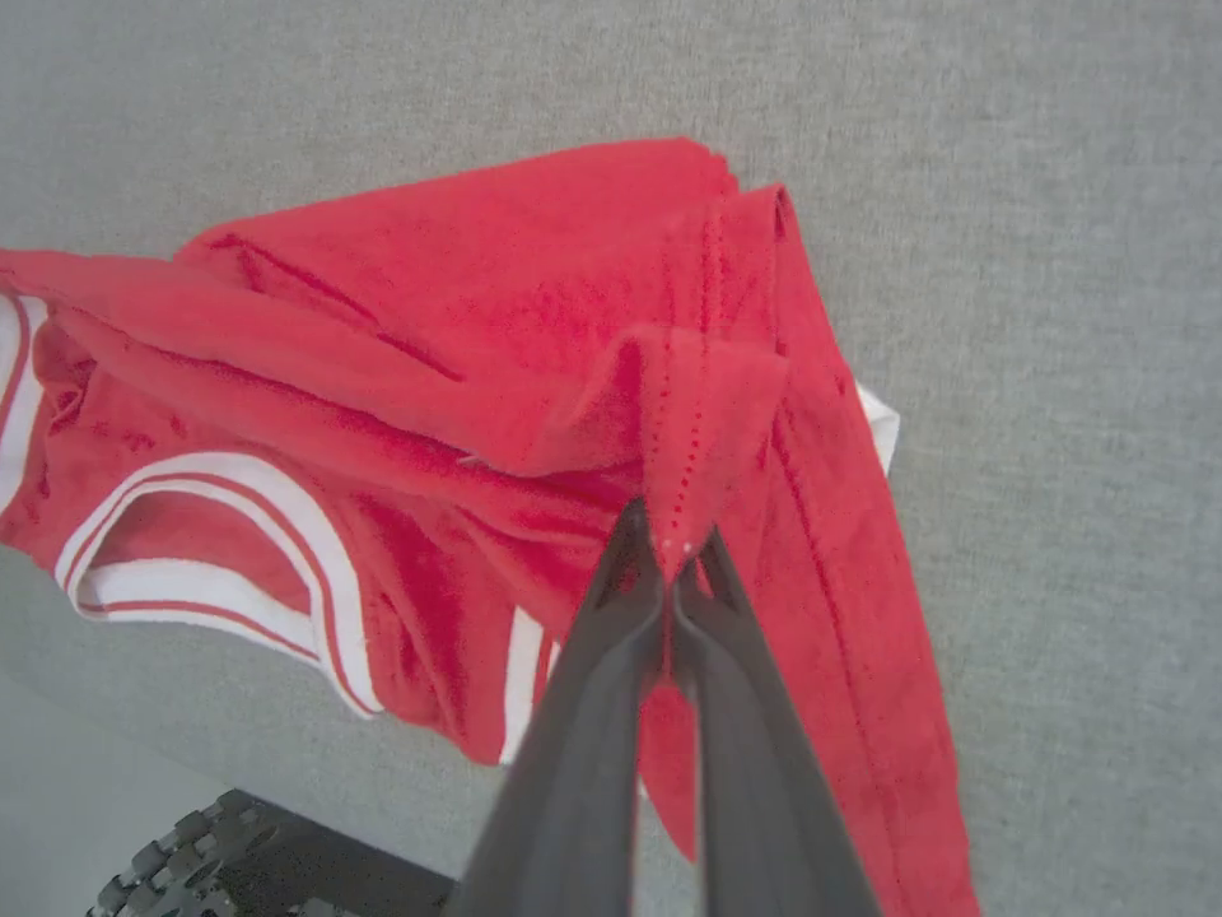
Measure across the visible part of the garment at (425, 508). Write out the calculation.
True span ≈ 17.4 cm
Edges: (351, 708), (557, 153)
Apparent span = √((557 - 351)² + (708 - 153)²) = 592 px
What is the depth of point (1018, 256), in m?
0.147
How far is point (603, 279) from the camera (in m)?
0.151
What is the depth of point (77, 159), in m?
0.263
